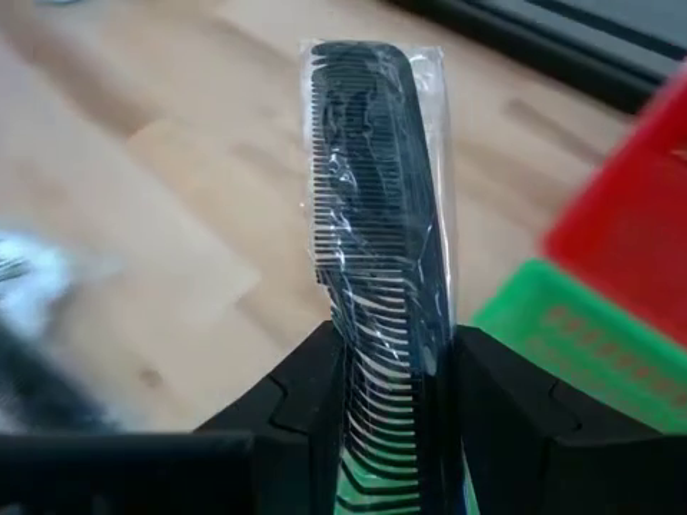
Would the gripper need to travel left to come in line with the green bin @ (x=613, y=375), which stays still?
no
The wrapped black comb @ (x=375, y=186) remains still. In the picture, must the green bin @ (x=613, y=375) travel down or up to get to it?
up
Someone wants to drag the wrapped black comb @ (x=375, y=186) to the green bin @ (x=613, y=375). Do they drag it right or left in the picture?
right
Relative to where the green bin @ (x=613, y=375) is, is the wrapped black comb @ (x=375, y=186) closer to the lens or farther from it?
closer
